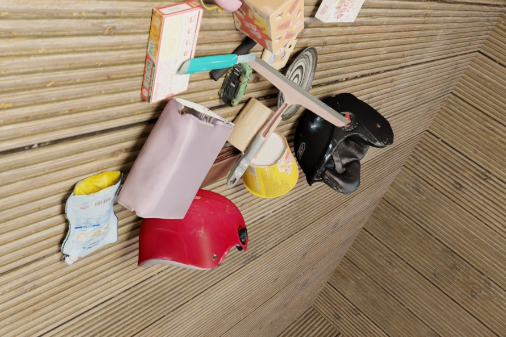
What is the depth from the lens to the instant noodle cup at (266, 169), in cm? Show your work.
Edge pixels: (285, 138), (248, 191)
Real size across the line of sight ≈ 14.9 cm
Size in pixels = sqrt((285 - 248)^2 + (191 - 138)^2) = 65 px
Focal length ≈ 520 px
Distance = focal length * real size / size in pixels = 520 * 14.9 / 65 = 119.2 cm
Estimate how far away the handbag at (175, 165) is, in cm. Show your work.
Edge pixels: (204, 106), (142, 217)
Real size across the line of sight ≈ 21.7 cm
Size in pixels = sqrt((204 - 142)^2 + (217 - 106)^2) = 127 px
Distance = focal length * real size / size in pixels = 520 * 21.7 / 127 = 88.9 cm
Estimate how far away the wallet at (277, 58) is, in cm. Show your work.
Edge pixels: (260, 56), (296, 41)
Real size across the line of sight ≈ 7.8 cm
Size in pixels = sqrt((296 - 260)^2 + (56 - 41)^2) = 39 px
Distance = focal length * real size / size in pixels = 520 * 7.8 / 39 = 104.0 cm
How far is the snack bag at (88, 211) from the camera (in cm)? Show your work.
Edge pixels: (119, 171), (67, 264)
Real size across the line of sight ≈ 18.1 cm
Size in pixels = sqrt((119 - 67)^2 + (264 - 171)^2) = 107 px
Distance = focal length * real size / size in pixels = 520 * 18.1 / 107 = 88.0 cm
